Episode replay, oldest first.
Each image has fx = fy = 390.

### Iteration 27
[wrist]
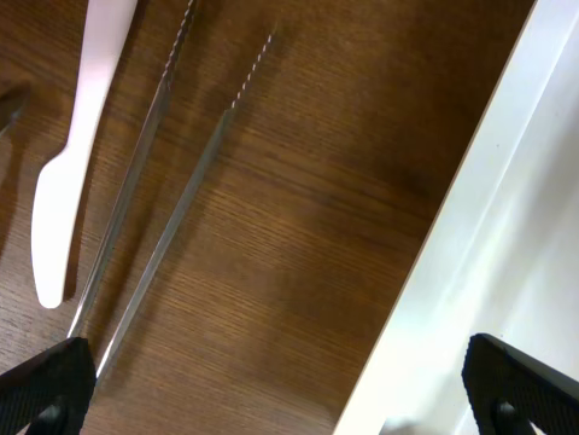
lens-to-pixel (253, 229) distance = 20 cm
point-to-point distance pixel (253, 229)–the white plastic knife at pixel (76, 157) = 9 cm
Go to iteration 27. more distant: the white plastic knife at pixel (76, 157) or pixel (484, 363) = The white plastic knife at pixel (76, 157)

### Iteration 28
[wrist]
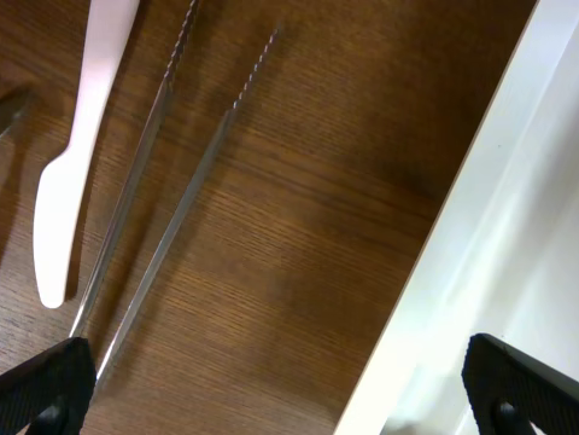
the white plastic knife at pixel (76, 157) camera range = 19 cm
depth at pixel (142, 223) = 20 cm

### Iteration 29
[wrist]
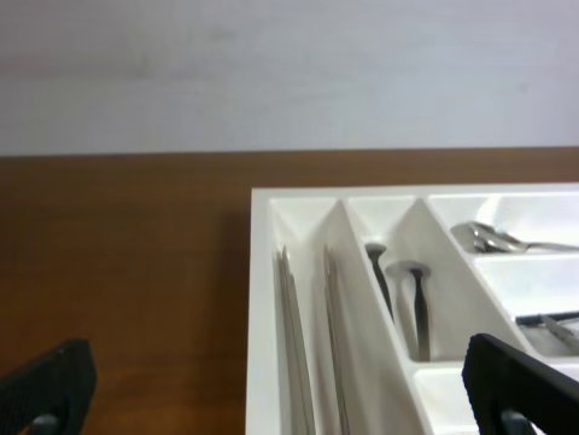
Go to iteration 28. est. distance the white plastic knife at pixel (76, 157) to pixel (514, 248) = 23 cm
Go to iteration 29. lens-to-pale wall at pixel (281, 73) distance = 55 cm
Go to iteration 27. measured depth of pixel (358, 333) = 21 cm
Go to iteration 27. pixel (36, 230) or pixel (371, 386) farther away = Pixel (36, 230)
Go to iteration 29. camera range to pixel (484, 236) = 39 cm
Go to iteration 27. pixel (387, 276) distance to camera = 21 cm
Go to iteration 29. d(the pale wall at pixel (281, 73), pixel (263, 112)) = 6 cm
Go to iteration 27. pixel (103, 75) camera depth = 19 cm
